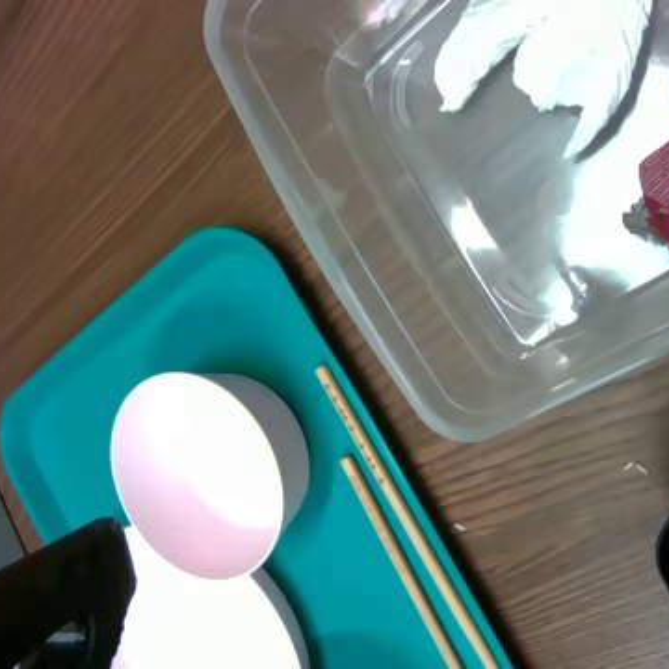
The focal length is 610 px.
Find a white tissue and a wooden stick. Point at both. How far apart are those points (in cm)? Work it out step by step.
White tissue: pixel (577, 38), depth ≈ 24.2 cm
Wooden stick: pixel (367, 446), depth ≈ 33.1 cm
Difference in the image plane ≈ 20.3 cm
Depth difference = 33.1 − 24.2 = 8.9 cm
Total distance = √(difference in the image plane² + depth difference²) = √(20.3² + 8.9²) = 22.2 cm
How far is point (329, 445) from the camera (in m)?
0.347
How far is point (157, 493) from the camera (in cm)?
36.1
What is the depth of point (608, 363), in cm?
18.5
